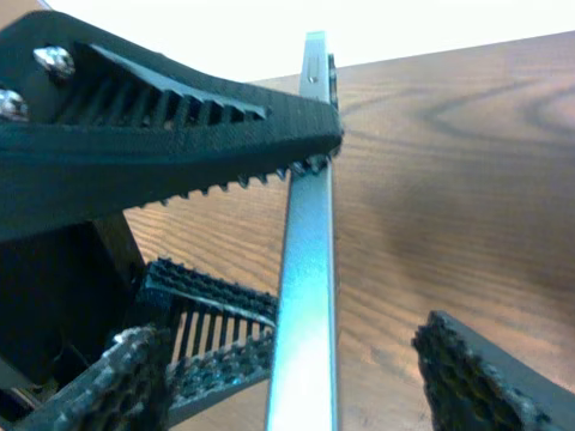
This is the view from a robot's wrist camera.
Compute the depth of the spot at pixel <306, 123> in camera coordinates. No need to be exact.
7 centimetres
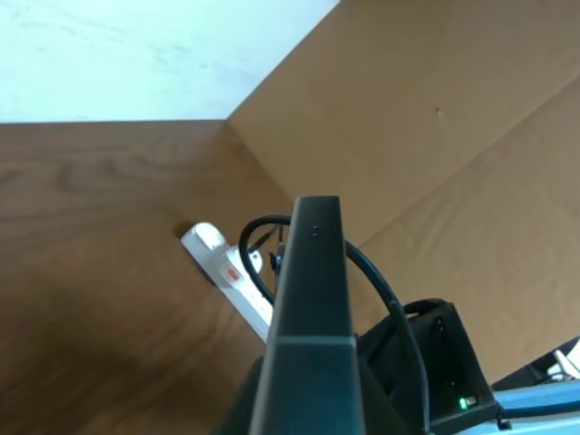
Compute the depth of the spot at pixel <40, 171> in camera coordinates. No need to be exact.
55 centimetres
